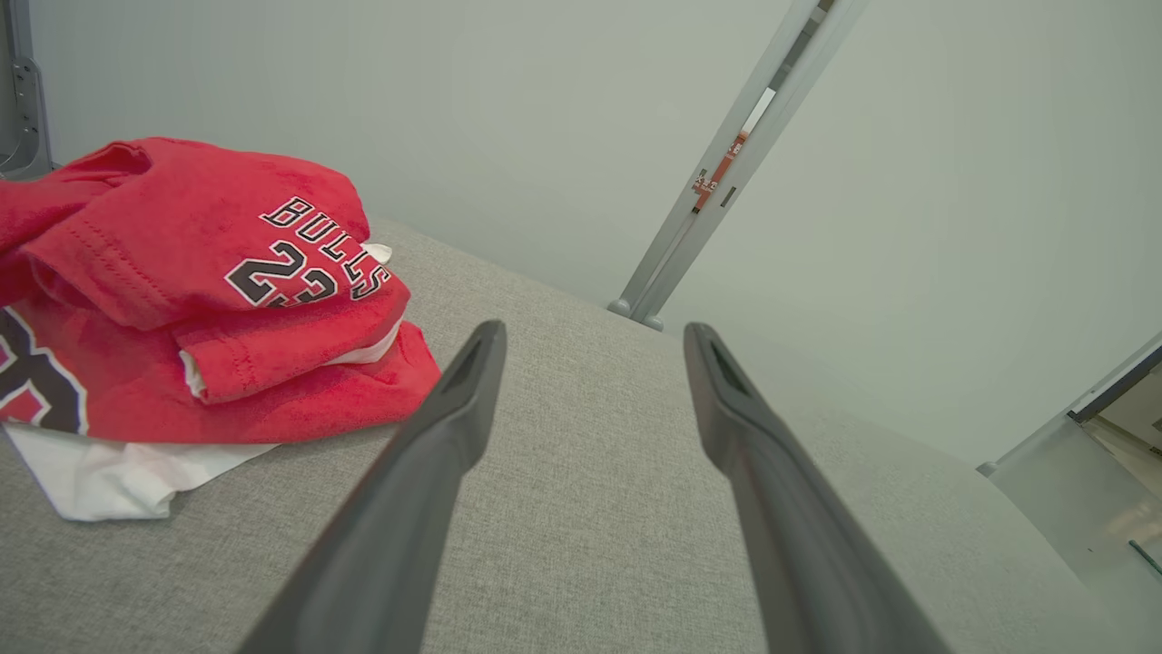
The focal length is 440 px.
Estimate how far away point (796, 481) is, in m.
0.07
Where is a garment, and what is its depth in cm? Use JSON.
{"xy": [183, 251], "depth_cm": 16.6}
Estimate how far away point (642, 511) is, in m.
0.27
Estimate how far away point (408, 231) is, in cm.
43.6
